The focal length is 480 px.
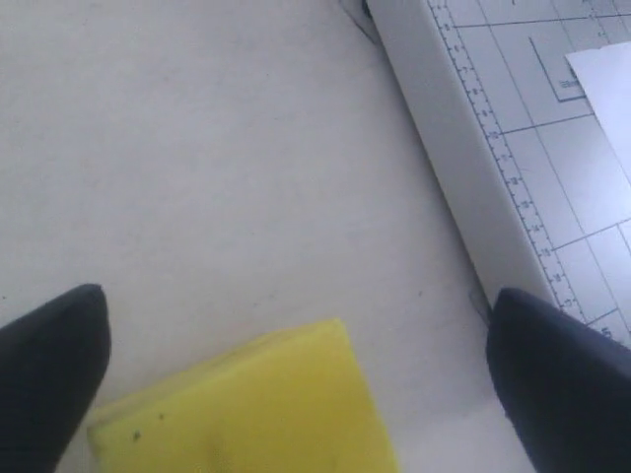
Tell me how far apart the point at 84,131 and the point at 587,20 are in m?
0.242

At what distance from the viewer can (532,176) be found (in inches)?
7.77

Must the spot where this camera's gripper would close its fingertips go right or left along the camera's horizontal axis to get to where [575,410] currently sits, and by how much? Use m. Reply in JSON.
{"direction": "right", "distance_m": 0.050}

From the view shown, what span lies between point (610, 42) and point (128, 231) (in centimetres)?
24.8

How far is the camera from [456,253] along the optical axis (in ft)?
0.709

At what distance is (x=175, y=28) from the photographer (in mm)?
199

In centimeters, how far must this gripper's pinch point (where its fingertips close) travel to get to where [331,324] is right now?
0.5

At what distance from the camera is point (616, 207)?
211 mm

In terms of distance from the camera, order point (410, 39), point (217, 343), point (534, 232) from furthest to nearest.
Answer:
point (410, 39) → point (534, 232) → point (217, 343)

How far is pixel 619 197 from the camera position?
8.44 inches

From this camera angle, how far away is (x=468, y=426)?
0.192m

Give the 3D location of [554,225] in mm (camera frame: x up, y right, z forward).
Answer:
(-4, 95, 193)

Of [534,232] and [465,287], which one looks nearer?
[534,232]

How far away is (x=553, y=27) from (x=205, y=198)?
184mm

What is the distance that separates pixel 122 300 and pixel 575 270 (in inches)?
6.58

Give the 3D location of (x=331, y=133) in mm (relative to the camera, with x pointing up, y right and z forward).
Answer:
(35, 8, 211)

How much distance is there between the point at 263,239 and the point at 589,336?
0.116m

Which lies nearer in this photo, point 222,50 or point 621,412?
point 621,412

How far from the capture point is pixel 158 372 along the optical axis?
15.7cm

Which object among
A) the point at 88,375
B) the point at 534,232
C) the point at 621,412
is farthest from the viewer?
the point at 534,232

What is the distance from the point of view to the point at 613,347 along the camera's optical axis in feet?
0.293

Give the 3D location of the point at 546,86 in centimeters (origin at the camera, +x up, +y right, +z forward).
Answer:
(5.7, 10.4, 21.9)

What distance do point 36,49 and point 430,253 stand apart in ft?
0.562

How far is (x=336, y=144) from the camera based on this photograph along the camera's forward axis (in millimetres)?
210

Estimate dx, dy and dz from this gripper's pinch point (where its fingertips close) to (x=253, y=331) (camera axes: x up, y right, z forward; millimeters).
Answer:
(-10, -23, 53)

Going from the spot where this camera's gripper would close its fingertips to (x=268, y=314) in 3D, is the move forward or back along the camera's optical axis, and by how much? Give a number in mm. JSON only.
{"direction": "forward", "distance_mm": 57}
